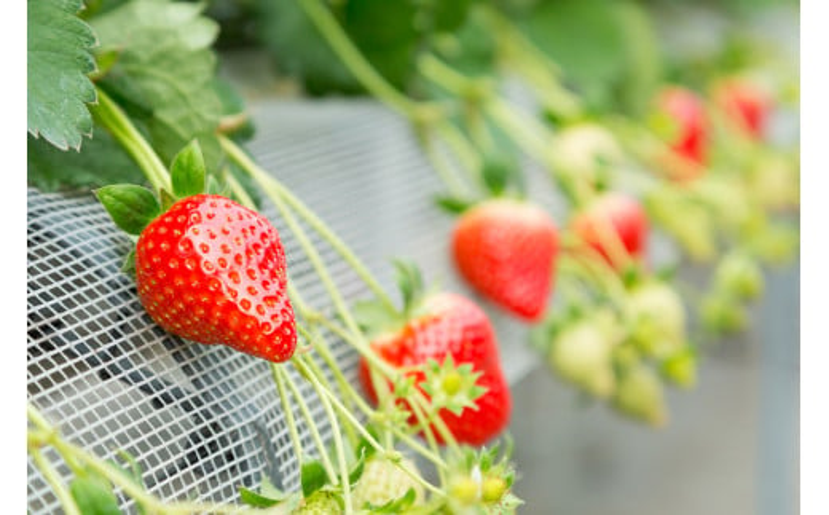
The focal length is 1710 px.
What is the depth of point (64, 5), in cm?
38.1
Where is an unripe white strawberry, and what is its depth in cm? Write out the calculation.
Position in the image: (385, 483)
Edges: (354, 488), (421, 485)
Size in the image = √((421 - 354)² + (488 - 485)²) = 67 px
Actual size ≈ 1.5 cm
Distance from the camera = focal length · actual size / size in the image = 1710 · 1.5 / 67 = 38.3 cm
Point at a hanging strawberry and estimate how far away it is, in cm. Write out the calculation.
Position in the image: (208, 263)
Edges: (134, 185), (289, 357)
Size in the image = √((289 - 134)² + (357 - 185)²) = 232 px
Actual size ≈ 5.0 cm
Distance from the camera = focal length · actual size / size in the image = 1710 · 5.0 / 232 = 36.9 cm
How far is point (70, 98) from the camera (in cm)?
37.9
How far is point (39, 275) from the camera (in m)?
0.39
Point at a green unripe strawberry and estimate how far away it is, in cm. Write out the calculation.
Position in the image: (584, 357)
Edges: (565, 329), (608, 394)
Size in the image = √((608 - 565)² + (394 - 329)²) = 78 px
Actual size ≈ 2.4 cm
Distance from the camera = focal length · actual size / size in the image = 1710 · 2.4 / 78 = 52.6 cm
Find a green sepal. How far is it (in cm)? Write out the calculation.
Position in the image: (129, 206)
Edges: (96, 190), (153, 217)
Size in the image = √((153 - 96)² + (217 - 190)²) = 63 px
Actual size ≈ 1.4 cm
Distance from the camera = focal length · actual size / size in the image = 1710 · 1.4 / 63 = 38.0 cm
